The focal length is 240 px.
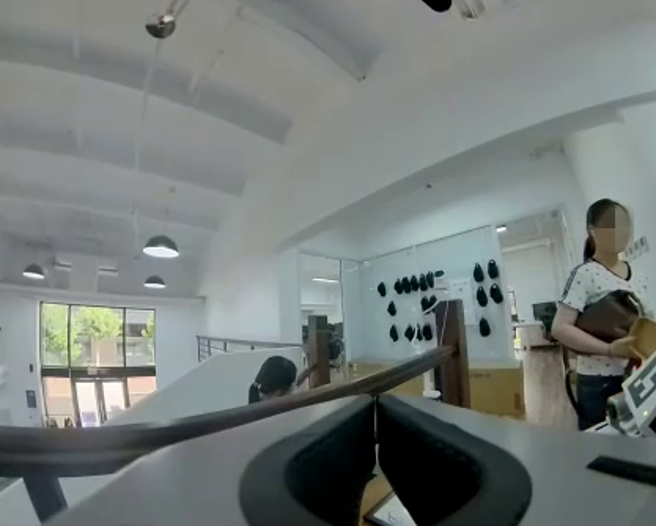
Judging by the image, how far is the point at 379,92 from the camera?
6.108 ft

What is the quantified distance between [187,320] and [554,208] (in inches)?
301.93

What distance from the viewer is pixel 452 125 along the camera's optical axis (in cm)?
128.7

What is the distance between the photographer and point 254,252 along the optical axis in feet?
11.043

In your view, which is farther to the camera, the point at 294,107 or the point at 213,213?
the point at 213,213

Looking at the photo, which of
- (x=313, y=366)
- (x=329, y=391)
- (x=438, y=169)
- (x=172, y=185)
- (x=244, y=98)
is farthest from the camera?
(x=172, y=185)

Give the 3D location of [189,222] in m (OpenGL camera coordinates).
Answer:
(-2.758, 0.810, -4.534)

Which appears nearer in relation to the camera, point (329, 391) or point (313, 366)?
point (329, 391)

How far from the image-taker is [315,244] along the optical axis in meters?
3.751

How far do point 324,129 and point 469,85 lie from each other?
154.9 centimetres

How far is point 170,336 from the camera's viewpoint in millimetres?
5450

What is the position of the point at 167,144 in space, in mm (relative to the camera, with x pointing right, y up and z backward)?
(-2251, 1636, -2920)

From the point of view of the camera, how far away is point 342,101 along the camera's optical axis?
226.5 cm

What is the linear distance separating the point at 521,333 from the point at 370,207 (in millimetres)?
5572

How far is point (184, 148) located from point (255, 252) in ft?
5.978

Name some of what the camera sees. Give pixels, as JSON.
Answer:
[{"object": "person", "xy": [593, 279]}]

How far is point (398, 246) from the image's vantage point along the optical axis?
3759mm

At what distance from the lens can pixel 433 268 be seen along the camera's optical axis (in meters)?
3.232
